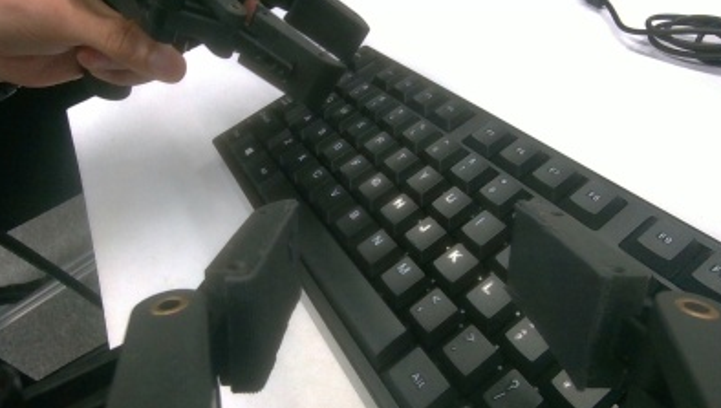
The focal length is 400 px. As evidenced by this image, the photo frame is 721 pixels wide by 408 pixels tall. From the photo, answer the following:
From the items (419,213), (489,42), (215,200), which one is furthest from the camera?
(489,42)

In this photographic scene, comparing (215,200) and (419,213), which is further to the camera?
(215,200)

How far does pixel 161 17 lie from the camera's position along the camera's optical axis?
142 mm

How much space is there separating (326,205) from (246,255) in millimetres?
118

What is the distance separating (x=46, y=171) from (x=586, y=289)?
1251 mm

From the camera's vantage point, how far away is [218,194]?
0.249 meters

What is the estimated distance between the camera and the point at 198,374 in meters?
0.053

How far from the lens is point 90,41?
0.180 metres

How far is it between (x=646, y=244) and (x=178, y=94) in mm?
348

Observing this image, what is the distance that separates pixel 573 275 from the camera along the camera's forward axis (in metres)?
0.074

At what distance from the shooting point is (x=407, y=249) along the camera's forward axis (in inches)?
6.74

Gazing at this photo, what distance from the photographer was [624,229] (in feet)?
0.484

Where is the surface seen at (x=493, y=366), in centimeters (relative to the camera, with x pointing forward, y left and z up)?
(13.0, -4.4, -5.4)

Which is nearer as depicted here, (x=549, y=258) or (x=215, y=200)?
(x=549, y=258)

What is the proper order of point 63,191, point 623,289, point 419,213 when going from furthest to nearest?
1. point 63,191
2. point 419,213
3. point 623,289

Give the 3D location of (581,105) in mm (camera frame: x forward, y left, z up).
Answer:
(222, -125, 56)

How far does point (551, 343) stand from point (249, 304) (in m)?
0.062

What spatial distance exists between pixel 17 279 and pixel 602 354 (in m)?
1.574

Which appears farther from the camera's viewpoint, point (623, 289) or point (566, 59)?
point (566, 59)

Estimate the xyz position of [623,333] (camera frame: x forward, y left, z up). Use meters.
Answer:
(0.069, -0.046, -0.023)

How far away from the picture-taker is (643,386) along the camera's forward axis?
0.212 feet

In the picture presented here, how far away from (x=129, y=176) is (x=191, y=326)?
0.874 feet

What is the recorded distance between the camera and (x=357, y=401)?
15.3cm
